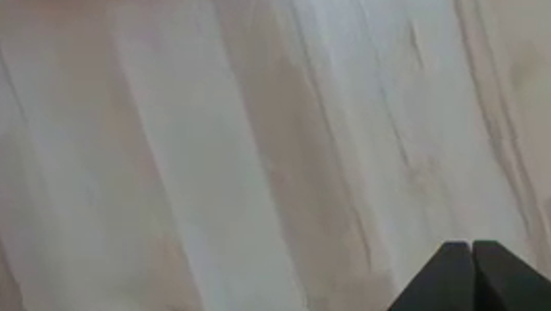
1. What depth does the camera see pixel (63, 299) at? No need to be exact. Tell me briefly.
Approximately 31 centimetres.
2. is pixel (465, 92) closer than 71 centimetres to the camera
Reply YES or NO.
YES
3. Estimate the distance from the camera to pixel (286, 92). No need to be exact. Tell me briefly.
Its depth is about 31 centimetres.
4. How far apart, point to point, are pixel (204, 21) and pixel (465, 92)? No need to be exact. Tell me briefly.
Estimated: 13 centimetres.
5. Distance from camera to pixel (446, 63): does it exceed 73 centimetres? Reply YES or NO.
NO
6. Looking at this photo, what's the depth of pixel (52, 121)? No need to be exact. Tell me briefly.
Approximately 30 centimetres.
7. Depth of pixel (204, 21) from the viewer? No need to be exact. Tell me briefly.
Roughly 31 centimetres.
8. What's the spatial distance between pixel (52, 121) and pixel (63, 299)? No need to be exact. Tell me briefly.
8 centimetres
